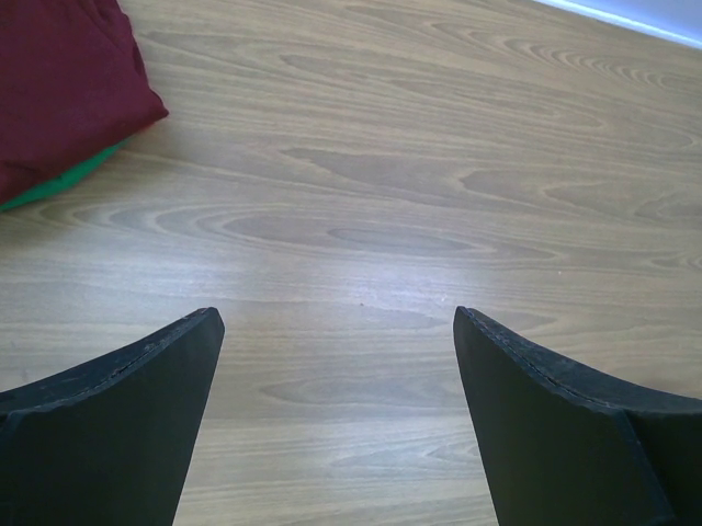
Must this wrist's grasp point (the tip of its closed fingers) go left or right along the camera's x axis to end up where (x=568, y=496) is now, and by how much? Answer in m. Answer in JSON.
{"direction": "right", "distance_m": 0.044}

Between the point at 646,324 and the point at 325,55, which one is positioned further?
the point at 646,324

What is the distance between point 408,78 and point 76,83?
1.002 feet

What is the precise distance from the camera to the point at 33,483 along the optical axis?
0.064 meters

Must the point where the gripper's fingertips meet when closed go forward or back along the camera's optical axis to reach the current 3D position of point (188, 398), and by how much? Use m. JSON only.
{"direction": "back", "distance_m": 0.028}

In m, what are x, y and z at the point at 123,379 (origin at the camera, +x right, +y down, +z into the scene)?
(-0.048, 0.023, 0.088)

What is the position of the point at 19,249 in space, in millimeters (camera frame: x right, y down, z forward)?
(-267, -16, 338)

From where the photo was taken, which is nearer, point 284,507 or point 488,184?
point 284,507

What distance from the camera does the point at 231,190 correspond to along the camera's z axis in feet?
1.278

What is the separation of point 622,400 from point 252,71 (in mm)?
420

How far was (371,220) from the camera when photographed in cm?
42.5

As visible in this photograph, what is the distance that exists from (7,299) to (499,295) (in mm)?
446

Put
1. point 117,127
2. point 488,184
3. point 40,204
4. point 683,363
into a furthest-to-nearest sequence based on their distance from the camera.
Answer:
1. point 683,363
2. point 488,184
3. point 40,204
4. point 117,127

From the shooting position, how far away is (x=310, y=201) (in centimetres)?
40.9

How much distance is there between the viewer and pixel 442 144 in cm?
45.5

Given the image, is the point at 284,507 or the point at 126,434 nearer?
the point at 126,434

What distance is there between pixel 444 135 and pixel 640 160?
0.272 meters

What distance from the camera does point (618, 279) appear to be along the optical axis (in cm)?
50.5

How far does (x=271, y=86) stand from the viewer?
0.408 meters

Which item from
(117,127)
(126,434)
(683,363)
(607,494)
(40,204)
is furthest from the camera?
(683,363)

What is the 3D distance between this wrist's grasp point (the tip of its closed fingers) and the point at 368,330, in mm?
268

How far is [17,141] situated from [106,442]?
0.896 ft

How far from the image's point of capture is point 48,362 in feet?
1.105

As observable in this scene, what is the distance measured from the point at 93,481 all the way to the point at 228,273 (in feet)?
1.026

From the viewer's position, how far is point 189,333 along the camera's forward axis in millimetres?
123

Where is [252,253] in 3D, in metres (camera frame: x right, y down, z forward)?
(-0.092, -0.014, 0.390)

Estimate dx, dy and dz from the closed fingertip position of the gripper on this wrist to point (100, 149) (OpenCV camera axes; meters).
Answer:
(-0.168, -0.098, 0.142)
